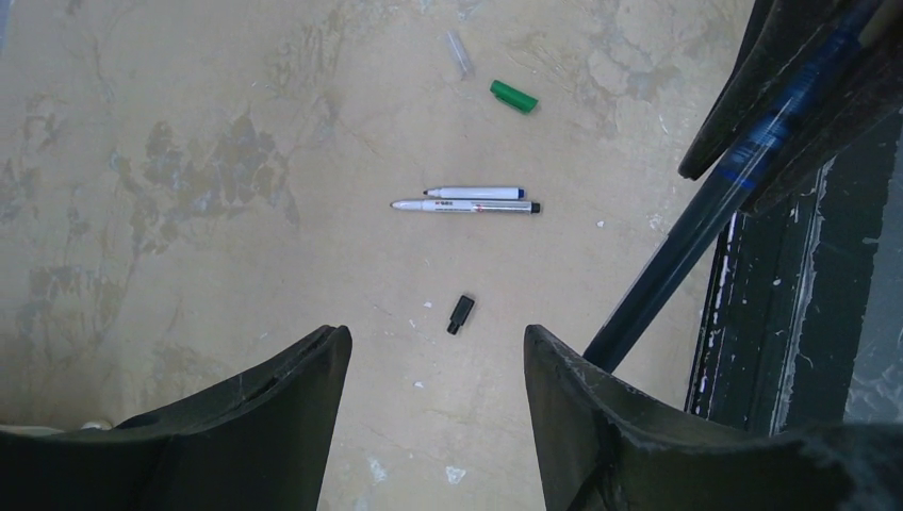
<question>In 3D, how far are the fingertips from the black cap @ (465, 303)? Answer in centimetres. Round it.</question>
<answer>25</answer>
